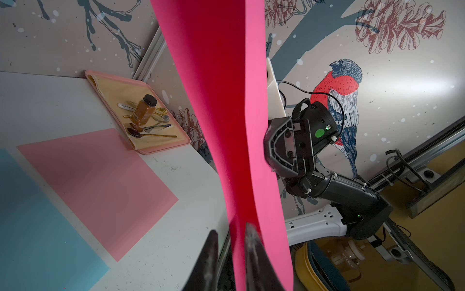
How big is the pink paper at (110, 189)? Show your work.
True size ≈ 29.5 cm
Edges: (64, 137), (147, 230)
Size in the image = √((147 - 64)² + (230 - 137)²) = 125 px
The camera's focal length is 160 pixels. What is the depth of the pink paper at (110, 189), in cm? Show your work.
Distance = focal length · true size / size in the image = 160 · 29.5 / 125 = 37.8 cm
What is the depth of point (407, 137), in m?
0.578
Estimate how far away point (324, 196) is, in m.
0.319
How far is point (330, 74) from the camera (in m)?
0.596
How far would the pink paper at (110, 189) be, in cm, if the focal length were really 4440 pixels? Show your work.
Distance = focal length · true size / size in the image = 4440 · 29.5 / 125 = 1047.8 cm
